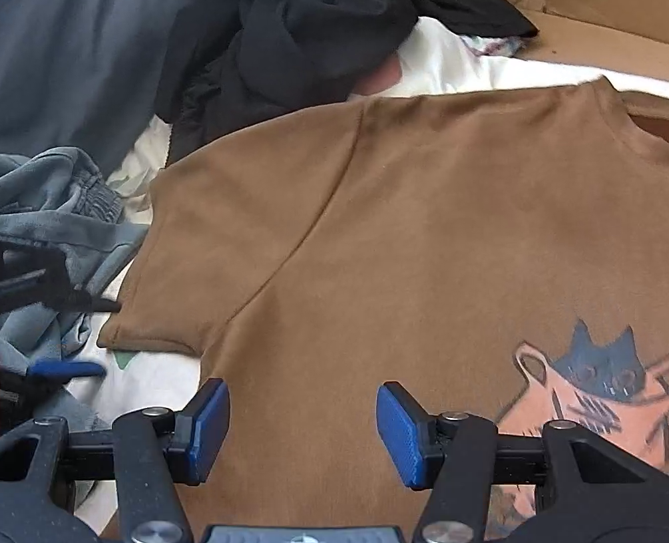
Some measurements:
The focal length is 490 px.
How far do you reckon the sheet at pixel (452, 56) is from the T-shirt at pixel (479, 234)? Answer in cm.
20.6 cm

Camera-to-T-shirt at pixel (479, 234) range? Answer in cm.
28.1 cm

What is the distance between the camera and the sheet at pixel (452, 56)? Answer in cm.
40.0 cm

